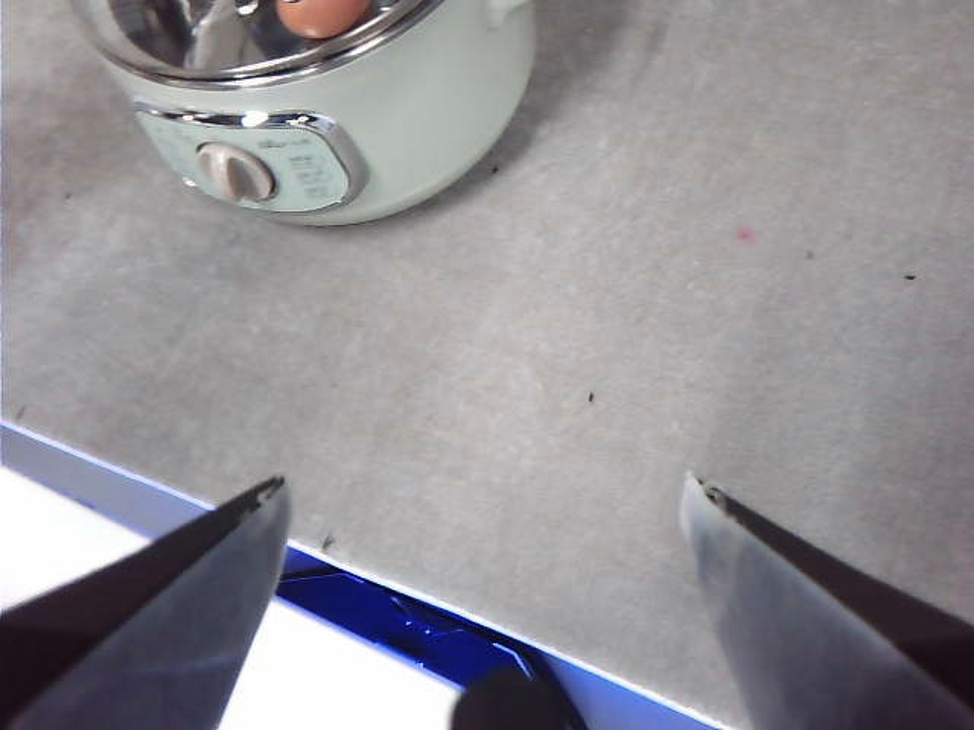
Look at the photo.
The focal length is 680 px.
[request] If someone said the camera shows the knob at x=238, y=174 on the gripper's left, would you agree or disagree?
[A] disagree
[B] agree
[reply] B
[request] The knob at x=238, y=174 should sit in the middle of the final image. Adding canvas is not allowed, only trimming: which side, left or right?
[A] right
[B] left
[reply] A
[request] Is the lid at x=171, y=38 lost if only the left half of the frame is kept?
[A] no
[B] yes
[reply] A
